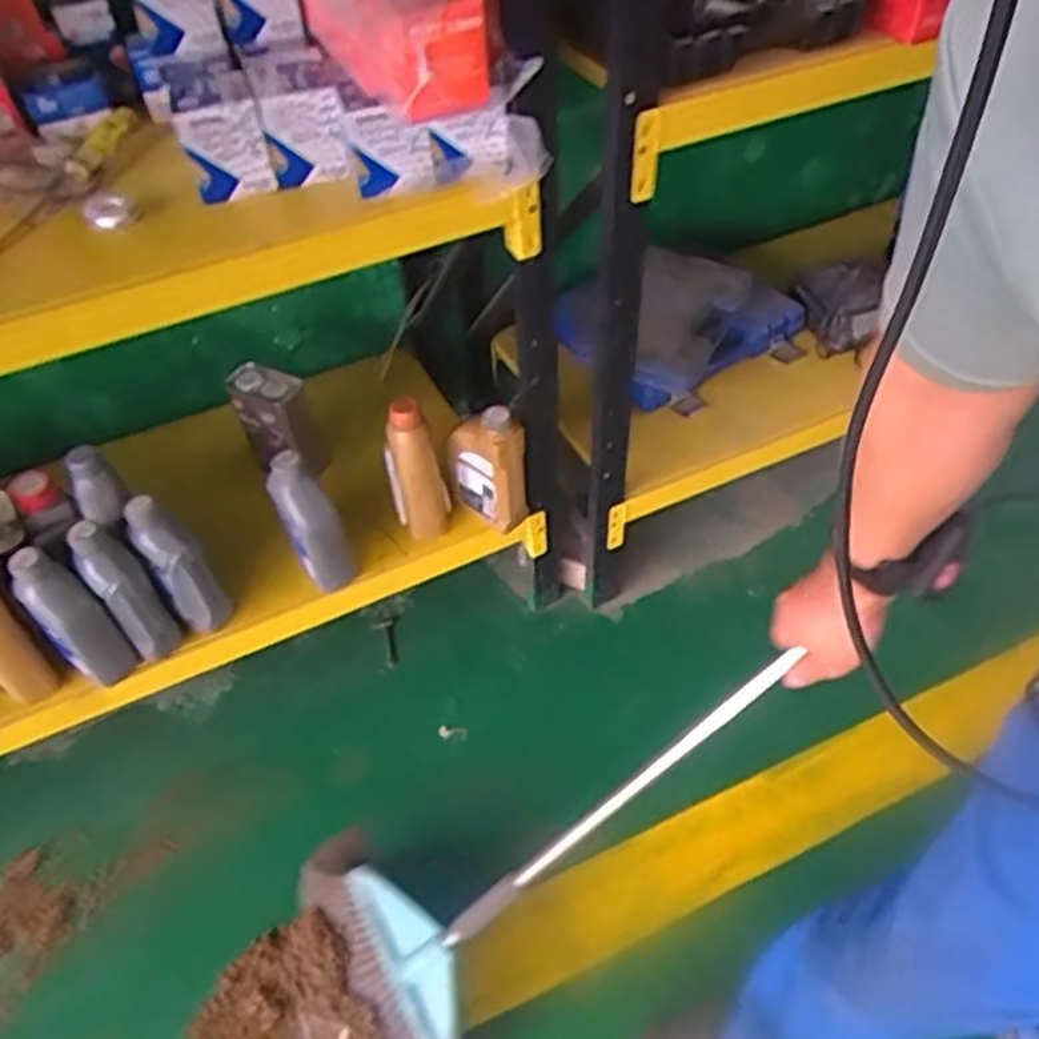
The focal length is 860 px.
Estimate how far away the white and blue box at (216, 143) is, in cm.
90.2
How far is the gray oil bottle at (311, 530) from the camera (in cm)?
117.9
